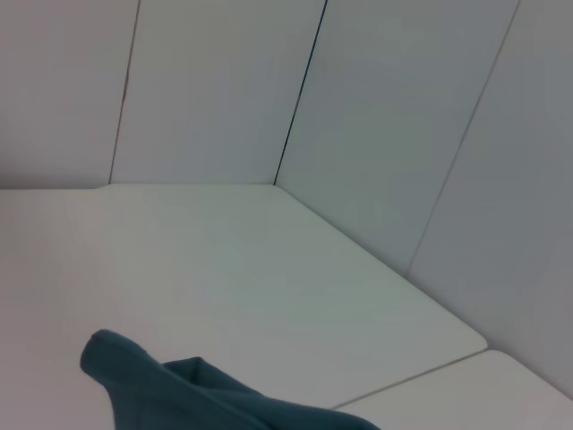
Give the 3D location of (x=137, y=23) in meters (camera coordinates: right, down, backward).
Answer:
(-0.229, -0.312, -0.880)

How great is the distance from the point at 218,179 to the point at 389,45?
423 millimetres

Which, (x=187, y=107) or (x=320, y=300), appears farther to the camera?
(x=187, y=107)

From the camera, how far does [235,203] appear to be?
1072 millimetres

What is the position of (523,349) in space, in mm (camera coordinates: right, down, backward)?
(370, 201, -842)

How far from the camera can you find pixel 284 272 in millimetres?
875

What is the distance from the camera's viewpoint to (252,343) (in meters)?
0.681

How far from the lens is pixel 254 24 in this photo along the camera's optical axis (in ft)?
3.317

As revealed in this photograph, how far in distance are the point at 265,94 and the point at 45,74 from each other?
0.422m

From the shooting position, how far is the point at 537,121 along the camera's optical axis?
0.806 meters

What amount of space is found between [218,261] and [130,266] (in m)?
0.141

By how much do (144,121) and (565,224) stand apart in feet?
2.279

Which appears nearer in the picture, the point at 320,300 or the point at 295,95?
the point at 320,300

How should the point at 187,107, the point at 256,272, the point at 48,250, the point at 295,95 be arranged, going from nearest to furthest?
the point at 48,250
the point at 256,272
the point at 187,107
the point at 295,95

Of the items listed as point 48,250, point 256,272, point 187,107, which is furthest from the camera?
point 187,107

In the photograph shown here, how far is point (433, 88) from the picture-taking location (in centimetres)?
92.9

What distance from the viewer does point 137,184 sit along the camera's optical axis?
3.342 ft

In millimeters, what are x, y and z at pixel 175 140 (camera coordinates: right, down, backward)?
(-198, -147, -1022)

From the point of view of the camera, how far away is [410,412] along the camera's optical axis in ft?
2.142

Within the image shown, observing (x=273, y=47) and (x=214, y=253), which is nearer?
(x=214, y=253)

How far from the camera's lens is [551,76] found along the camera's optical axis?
788mm

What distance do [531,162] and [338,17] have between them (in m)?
0.479

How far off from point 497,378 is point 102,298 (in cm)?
54.9
